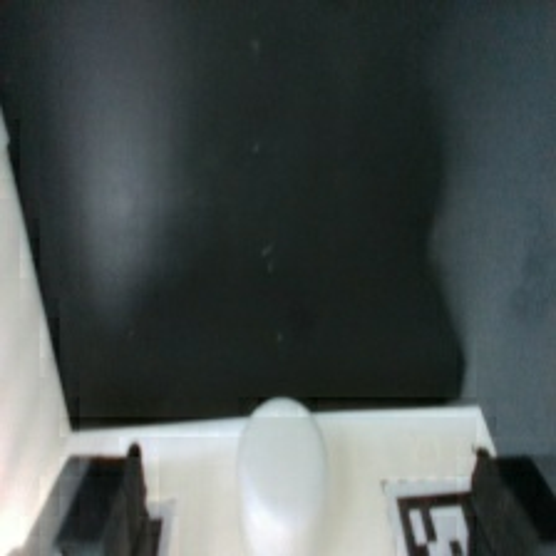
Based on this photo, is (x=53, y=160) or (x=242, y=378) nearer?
(x=53, y=160)

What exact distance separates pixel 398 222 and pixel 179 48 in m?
0.055

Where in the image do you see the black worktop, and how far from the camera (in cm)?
(249, 199), 9.1 cm

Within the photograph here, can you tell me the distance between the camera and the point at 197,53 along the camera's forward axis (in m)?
0.080

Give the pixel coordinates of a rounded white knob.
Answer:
(279, 472)

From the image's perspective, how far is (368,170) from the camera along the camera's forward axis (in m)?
0.090

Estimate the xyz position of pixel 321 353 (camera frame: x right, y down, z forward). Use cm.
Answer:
(1.1, 1.2, 10.6)

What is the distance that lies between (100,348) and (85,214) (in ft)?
0.072

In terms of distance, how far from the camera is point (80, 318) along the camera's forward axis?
9.8 centimetres

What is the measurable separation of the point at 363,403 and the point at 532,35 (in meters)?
0.061

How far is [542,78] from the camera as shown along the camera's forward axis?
0.086 metres

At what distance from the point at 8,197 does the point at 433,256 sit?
99 millimetres

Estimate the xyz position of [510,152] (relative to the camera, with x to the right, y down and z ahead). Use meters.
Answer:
(0.053, -0.016, 0.091)

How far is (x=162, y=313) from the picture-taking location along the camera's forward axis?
0.326ft

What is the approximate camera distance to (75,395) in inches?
4.16

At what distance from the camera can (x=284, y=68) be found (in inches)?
3.24

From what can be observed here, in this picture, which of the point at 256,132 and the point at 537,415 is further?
the point at 537,415

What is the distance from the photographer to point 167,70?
8.1cm
